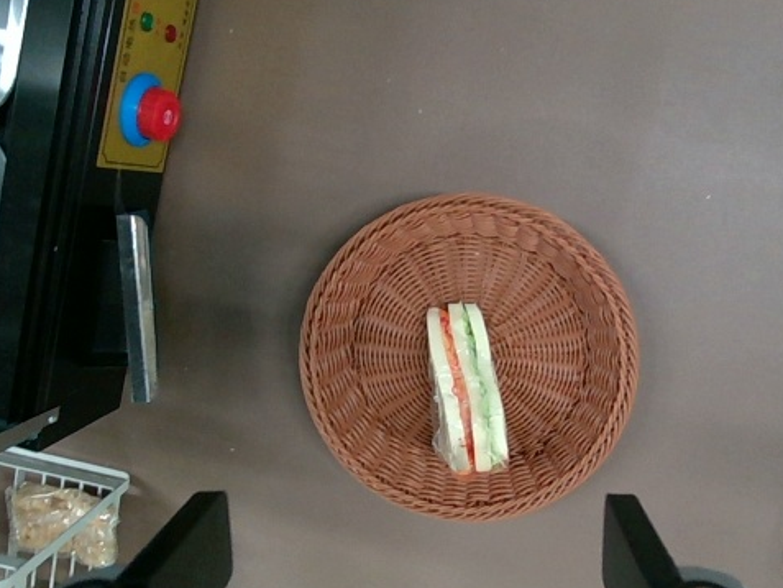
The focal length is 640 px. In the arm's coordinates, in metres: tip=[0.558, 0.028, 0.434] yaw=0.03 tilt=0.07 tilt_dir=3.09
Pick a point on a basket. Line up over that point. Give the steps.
Basket: pixel (550, 298)
Spot straight below the gripper: (483, 282)
Gap right in the image ≈ 0.061 m
Gap up in the image ≈ -0.015 m
Image right, in the arm's axes = (cos(yaw), sin(yaw)) = (cos(0.03), sin(0.03)) = (1.000, 0.030)
Image up, in the arm's axes = (-sin(yaw), cos(yaw)) = (-0.030, 1.000)
Move = gap right × image right + gap up × image up = 0.061 × (1.000, 0.030) + (-0.015) × (-0.030, 1.000) = (0.061, -0.013) m
Goal = tip + move = (0.558, 0.028) + (0.061, -0.013) = (0.619, 0.015) m
Length of the move = √(0.061² + (-0.013)²) = 0.062 m
Lined up before moving (within 0.02 m)? 0.062 ≥ 0.02, so no
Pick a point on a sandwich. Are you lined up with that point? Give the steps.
Sandwich: pixel (470, 439)
Spot straight below the gripper: (483, 282)
Gap right in the image ≈ -0.007 m
Gap up in the image ≈ -0.113 m
Image right, in the arm's axes = (cos(yaw), sin(yaw)) = (cos(0.03), sin(0.03)) = (1.000, 0.030)
Image up, in the arm's axes = (-sin(yaw), cos(yaw)) = (-0.030, 1.000)
Move = gap right × image right + gap up × image up = -0.007 × (1.000, 0.030) + (-0.113) × (-0.030, 1.000) = (-0.004, -0.113) m
Goal = tip + move = (0.558, 0.028) + (-0.004, -0.113) = (0.554, -0.085) m
Length of the move = √((-0.004)² + (-0.113)²) = 0.113 m
Lined up (within 0.02 m)? 0.113 ≥ 0.02, so no
